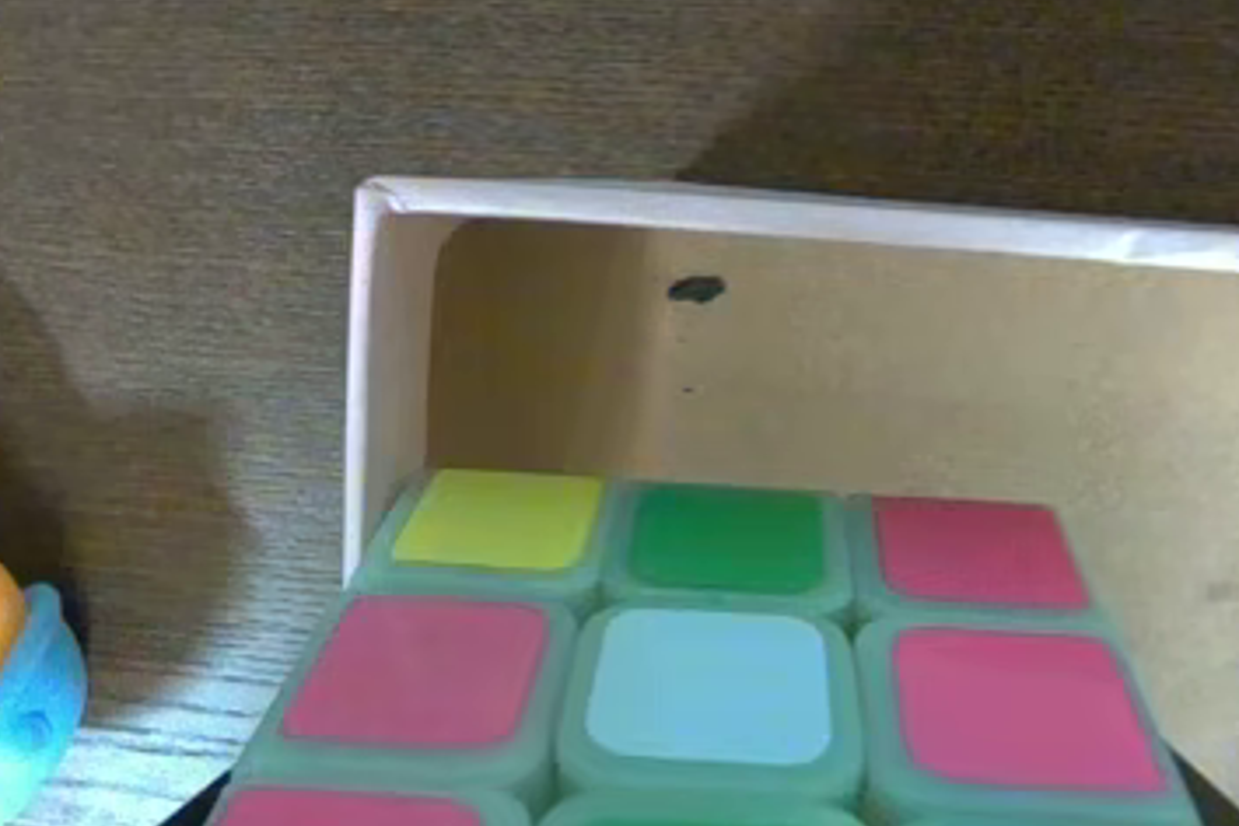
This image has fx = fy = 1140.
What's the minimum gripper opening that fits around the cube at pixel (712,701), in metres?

about 0.019 metres

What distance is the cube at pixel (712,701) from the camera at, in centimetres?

about 7.4 centimetres

